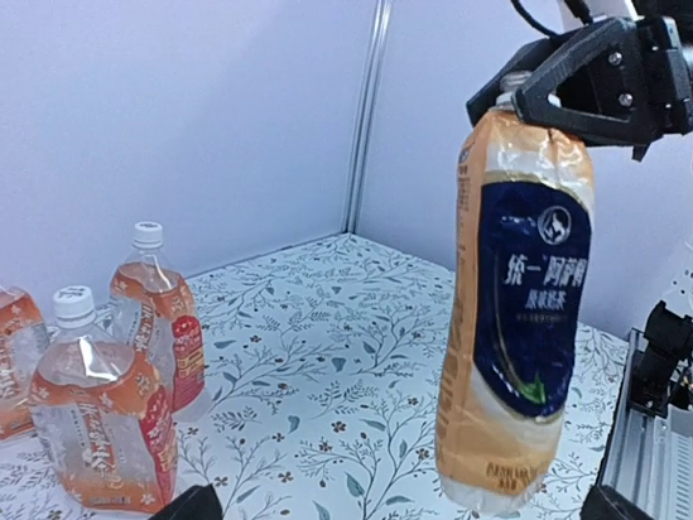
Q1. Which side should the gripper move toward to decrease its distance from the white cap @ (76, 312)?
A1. Left.

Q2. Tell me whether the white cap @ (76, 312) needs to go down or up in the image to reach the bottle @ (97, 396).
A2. Down.

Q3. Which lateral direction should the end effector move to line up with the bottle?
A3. Left.

